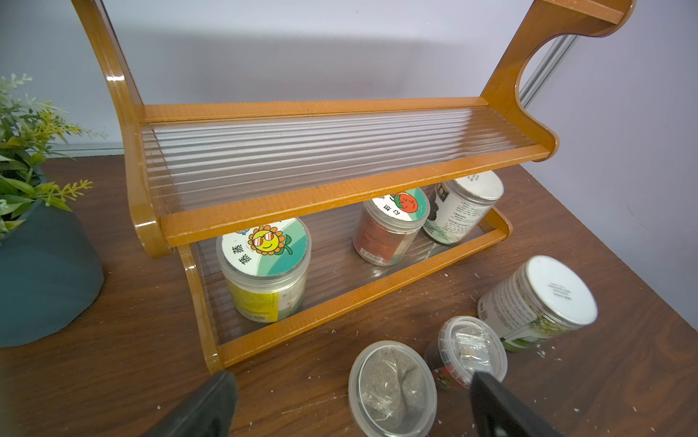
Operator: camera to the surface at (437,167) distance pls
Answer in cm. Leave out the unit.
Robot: 26.2
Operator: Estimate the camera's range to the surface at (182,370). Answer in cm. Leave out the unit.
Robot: 24.2
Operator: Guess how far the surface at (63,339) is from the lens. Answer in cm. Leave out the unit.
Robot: 23.5
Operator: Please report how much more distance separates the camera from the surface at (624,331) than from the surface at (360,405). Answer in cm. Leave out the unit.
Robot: 19.7
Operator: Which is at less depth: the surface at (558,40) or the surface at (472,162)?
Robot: surface at (472,162)
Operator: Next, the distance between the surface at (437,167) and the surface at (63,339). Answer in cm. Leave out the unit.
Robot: 40.4
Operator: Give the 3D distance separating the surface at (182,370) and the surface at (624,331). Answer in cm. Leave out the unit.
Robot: 64.2
